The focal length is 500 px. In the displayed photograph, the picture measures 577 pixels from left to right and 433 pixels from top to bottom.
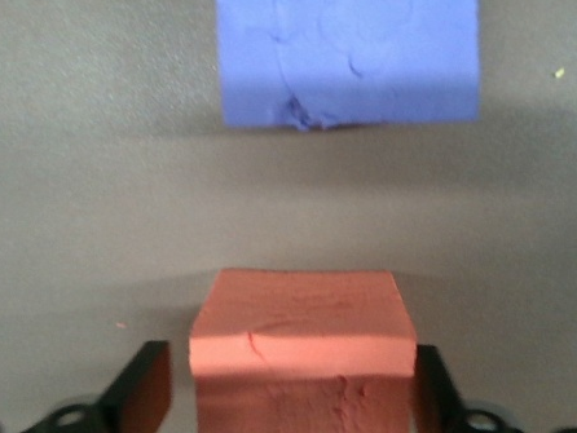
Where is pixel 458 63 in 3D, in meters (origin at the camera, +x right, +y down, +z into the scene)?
(0.040, -0.036, 0.114)

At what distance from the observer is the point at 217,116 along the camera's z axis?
177mm

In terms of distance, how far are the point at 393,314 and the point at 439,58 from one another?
0.242 ft

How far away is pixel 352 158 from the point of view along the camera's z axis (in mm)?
178

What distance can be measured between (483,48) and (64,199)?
15.9 cm

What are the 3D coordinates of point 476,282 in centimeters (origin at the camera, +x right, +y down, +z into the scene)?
(7.1, 2.5, 18.6)

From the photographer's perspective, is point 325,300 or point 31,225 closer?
point 325,300

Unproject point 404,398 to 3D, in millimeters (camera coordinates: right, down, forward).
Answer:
(31, 49, 134)

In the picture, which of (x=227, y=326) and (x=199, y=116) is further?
(x=199, y=116)

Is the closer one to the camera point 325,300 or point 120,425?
point 120,425

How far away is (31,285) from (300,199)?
0.105 metres

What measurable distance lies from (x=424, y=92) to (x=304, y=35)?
0.103ft

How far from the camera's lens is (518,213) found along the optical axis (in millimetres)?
180

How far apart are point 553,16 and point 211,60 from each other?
120 millimetres

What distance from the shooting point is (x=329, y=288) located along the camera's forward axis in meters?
0.170

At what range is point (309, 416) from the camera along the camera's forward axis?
0.445 ft

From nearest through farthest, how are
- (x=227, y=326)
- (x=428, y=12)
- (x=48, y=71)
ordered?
(x=428, y=12) < (x=227, y=326) < (x=48, y=71)

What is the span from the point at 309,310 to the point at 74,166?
3.92 inches

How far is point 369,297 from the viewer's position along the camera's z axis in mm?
161

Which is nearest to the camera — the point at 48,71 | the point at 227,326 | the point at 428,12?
the point at 428,12

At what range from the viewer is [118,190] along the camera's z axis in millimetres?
184

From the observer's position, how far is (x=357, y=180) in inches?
7.08

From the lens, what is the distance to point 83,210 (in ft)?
0.609
